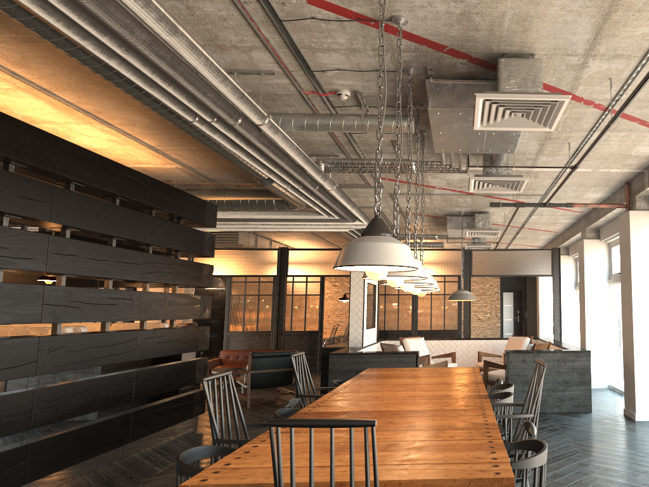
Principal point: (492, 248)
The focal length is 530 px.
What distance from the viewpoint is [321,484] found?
1.82 m

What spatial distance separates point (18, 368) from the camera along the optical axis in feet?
12.4

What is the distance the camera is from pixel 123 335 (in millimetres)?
4933

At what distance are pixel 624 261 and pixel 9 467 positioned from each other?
633cm

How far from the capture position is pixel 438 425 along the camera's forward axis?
272 cm

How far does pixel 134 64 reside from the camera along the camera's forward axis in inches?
114

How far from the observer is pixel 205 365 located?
654cm

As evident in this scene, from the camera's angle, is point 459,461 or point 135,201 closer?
point 459,461

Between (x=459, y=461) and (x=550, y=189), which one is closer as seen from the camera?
(x=459, y=461)

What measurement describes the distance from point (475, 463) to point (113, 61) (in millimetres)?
2839

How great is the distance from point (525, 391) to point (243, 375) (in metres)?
5.07

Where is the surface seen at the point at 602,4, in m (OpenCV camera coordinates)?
(0.62, -1.39, 2.99)

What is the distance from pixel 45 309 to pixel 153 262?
4.76ft

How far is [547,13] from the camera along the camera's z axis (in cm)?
309

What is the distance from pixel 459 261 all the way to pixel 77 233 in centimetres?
751

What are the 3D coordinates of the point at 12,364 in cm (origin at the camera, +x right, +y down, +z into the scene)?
(-337, 82, 372)

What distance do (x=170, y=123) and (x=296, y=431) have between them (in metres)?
3.66

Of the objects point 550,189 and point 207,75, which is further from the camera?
point 550,189

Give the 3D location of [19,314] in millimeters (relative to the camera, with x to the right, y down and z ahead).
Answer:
(-3376, 468, 3775)

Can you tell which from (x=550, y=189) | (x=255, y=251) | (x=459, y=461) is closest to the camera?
(x=459, y=461)

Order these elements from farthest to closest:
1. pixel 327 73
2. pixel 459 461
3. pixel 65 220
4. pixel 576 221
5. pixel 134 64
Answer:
pixel 576 221
pixel 65 220
pixel 327 73
pixel 134 64
pixel 459 461

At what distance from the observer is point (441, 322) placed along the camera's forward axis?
40.6 feet

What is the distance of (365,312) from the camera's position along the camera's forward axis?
27.6 feet
